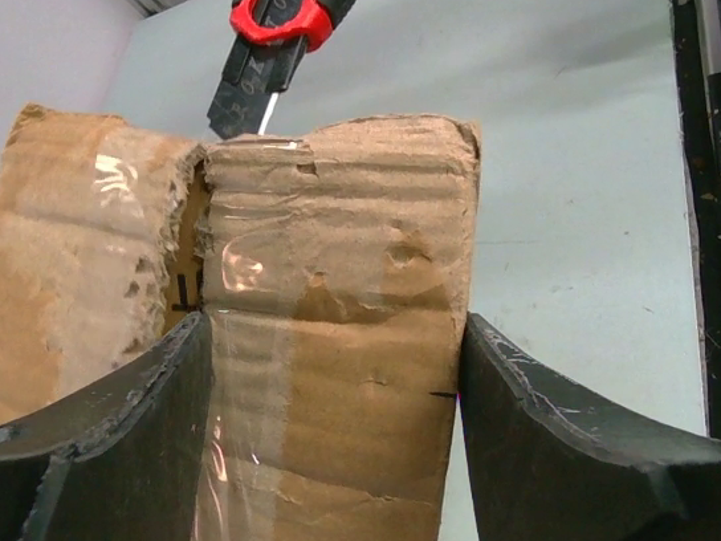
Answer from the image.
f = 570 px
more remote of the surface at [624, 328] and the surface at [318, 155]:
The surface at [624, 328].
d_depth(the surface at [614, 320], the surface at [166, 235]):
8.8 inches.
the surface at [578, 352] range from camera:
14.2 inches.
